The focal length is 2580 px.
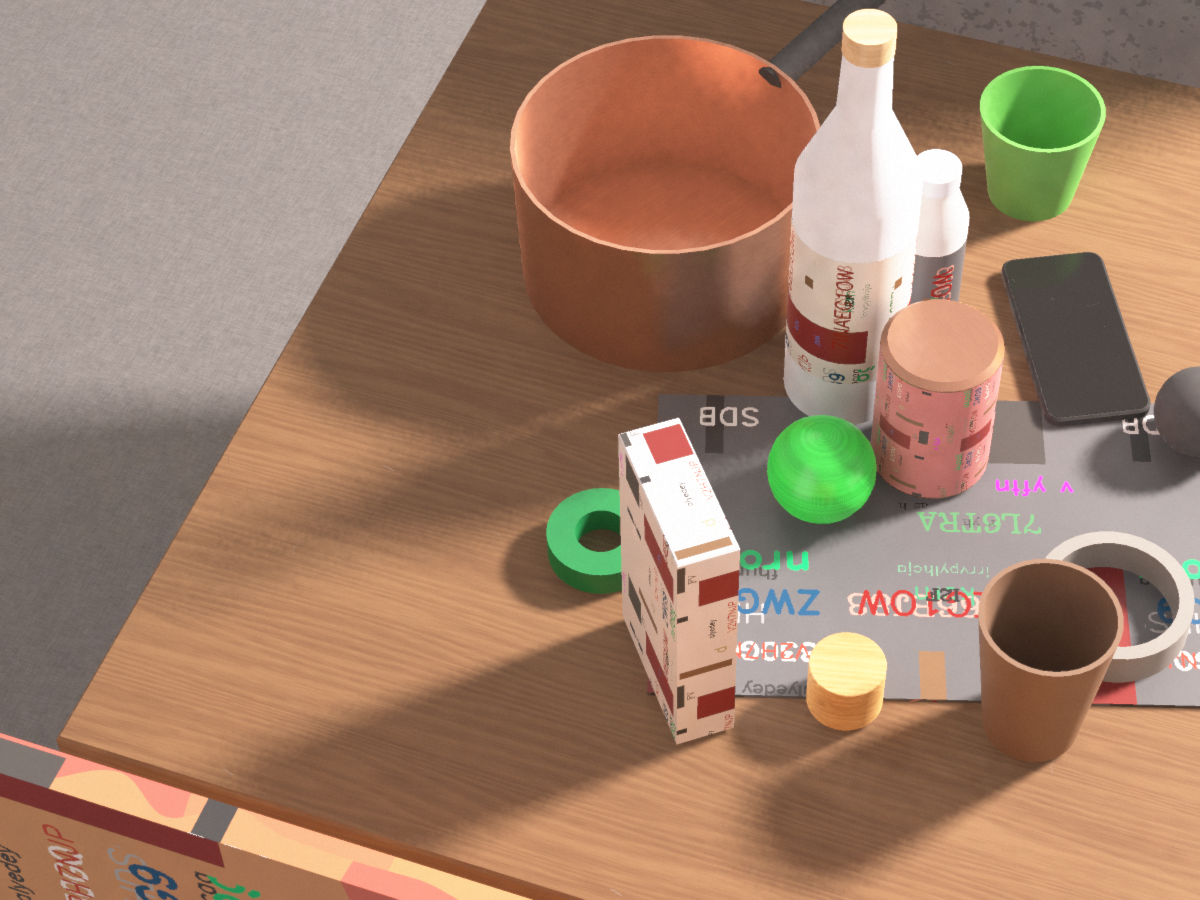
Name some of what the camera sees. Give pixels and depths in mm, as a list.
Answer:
- can (936, 397): 1527 mm
- box (678, 579): 1371 mm

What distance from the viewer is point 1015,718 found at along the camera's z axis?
144.6 cm

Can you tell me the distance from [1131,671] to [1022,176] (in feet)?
1.237

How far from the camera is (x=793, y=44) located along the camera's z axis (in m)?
1.702

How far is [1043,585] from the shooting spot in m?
1.456

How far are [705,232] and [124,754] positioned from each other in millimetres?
539

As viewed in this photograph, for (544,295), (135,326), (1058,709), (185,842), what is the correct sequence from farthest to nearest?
(135,326) → (544,295) → (1058,709) → (185,842)

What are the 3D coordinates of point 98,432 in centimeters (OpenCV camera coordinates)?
(-50.2, -1.8, 258.2)

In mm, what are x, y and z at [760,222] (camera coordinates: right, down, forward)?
(109, -155, 1758)

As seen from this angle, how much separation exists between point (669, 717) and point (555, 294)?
0.317 meters

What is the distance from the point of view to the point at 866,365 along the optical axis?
1602mm

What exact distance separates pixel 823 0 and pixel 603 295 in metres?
0.548

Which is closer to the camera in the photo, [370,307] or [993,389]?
[993,389]

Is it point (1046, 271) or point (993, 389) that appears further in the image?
point (1046, 271)

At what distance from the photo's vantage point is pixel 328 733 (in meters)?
1.510

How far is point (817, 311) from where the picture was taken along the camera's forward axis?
1572mm

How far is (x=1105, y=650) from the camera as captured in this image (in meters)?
1.438

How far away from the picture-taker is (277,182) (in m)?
2.800
